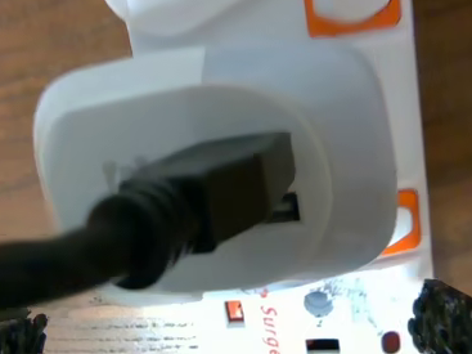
Am I, at my fingertips, closer than 0.09 meters to the white adapter at 136,107?
A) No
B) Yes
Answer: B)
